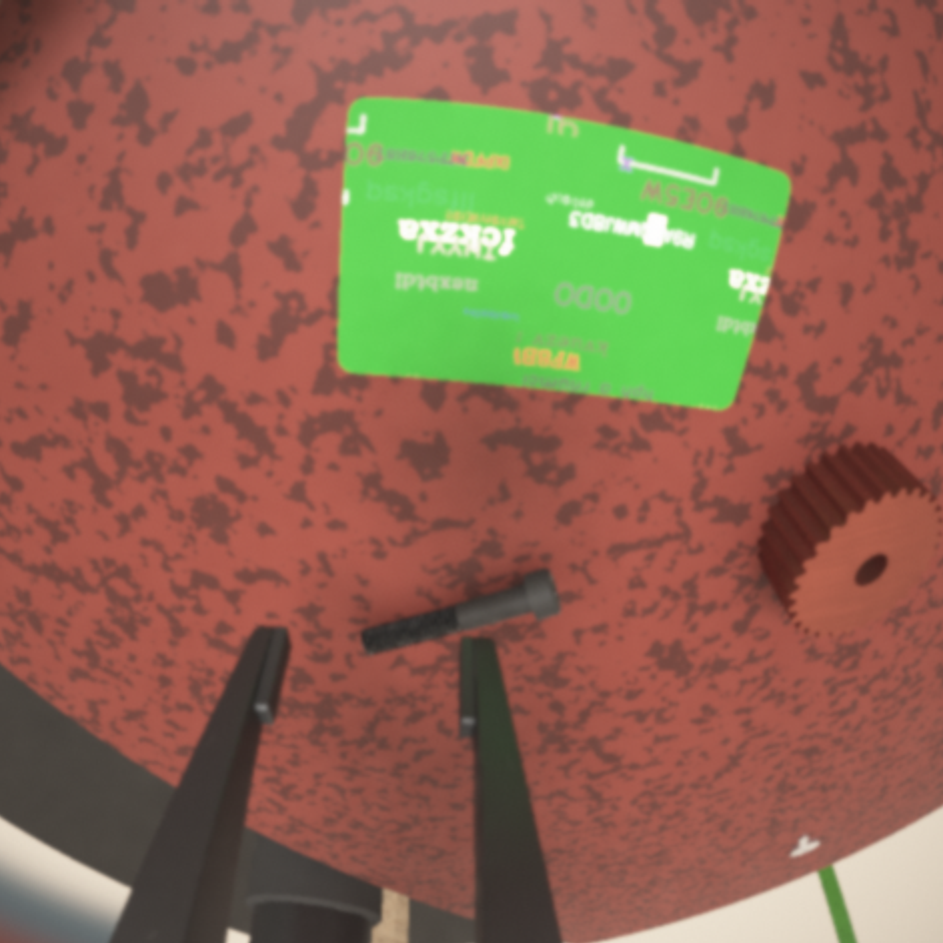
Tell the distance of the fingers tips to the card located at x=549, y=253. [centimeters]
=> approx. 7.7cm
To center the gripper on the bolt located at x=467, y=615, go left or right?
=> right
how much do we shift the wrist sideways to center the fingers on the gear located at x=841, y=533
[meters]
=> 0.104m to the right
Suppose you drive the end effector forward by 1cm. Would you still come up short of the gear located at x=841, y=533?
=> yep
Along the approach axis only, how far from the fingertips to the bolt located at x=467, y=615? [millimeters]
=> approx. 34mm
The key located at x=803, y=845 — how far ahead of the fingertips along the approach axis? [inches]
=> approx. 1.4in
